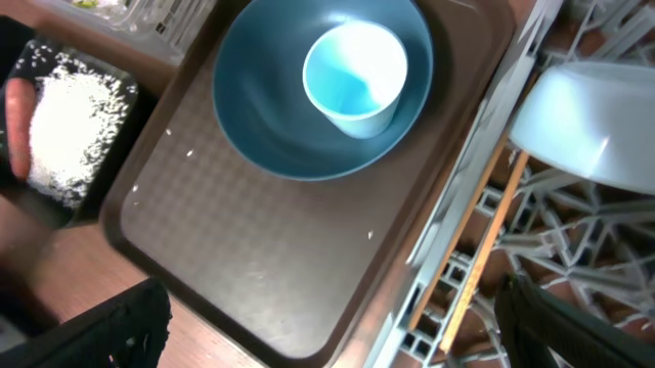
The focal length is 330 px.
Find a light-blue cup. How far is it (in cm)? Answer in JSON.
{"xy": [355, 60], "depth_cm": 28.3}
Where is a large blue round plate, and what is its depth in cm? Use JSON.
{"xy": [278, 131], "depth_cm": 34.1}
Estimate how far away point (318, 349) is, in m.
0.299
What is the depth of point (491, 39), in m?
0.309
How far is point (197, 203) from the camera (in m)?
0.353
